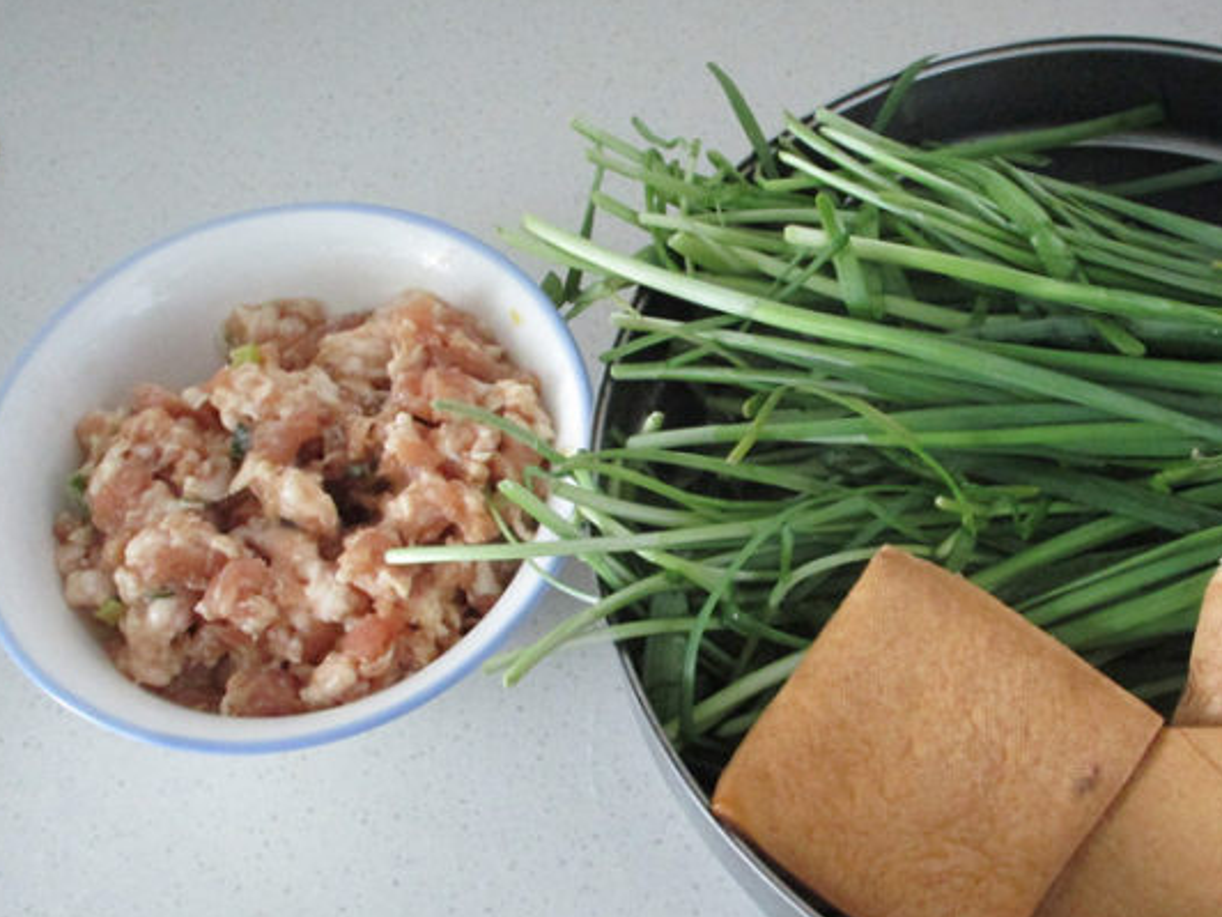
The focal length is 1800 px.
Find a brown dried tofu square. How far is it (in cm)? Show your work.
Pixel: (933, 764)
Edge pixels: (791, 874), (1071, 653)
Size in pixels = √((1071 - 791)² + (874 - 653)²) = 357 px
Real size ≈ 8.4 cm
Depth = focal length × real size / size in pixels = 1800 × 8.4 / 357 = 42.4 cm
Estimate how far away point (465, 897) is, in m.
0.500
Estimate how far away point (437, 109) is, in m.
0.627
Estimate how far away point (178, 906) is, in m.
0.498
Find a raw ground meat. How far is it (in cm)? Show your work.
Pixel: (299, 509)
Edge pixels: (102, 633), (515, 366)
Size in pixels = √((515 - 102)² + (633 - 366)²) = 492 px
Real size ≈ 13.4 cm
Depth = focal length × real size / size in pixels = 1800 × 13.4 / 492 = 49.0 cm
